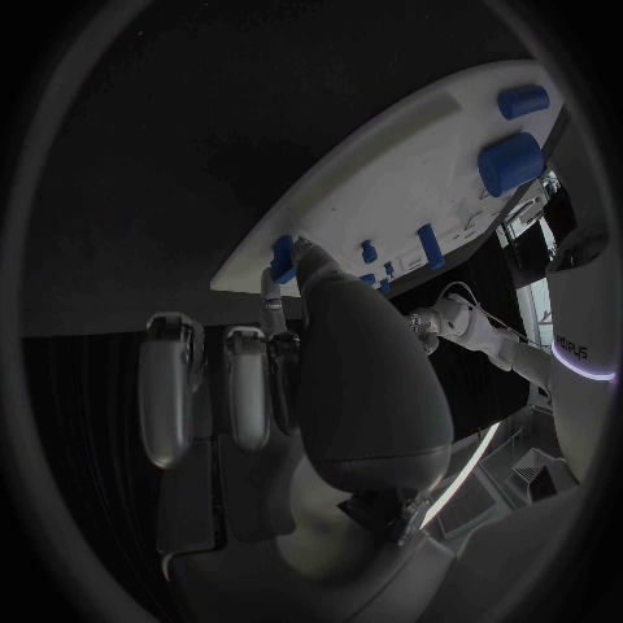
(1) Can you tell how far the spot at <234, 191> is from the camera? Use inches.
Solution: 3.4 in
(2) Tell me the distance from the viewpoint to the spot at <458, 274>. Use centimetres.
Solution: 108.5 cm
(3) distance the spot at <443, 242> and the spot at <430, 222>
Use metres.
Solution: 0.121 m
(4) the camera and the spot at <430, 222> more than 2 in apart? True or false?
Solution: true
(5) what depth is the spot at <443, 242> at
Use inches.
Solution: 8.6 in
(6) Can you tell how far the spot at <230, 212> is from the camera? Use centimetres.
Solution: 9.8 cm
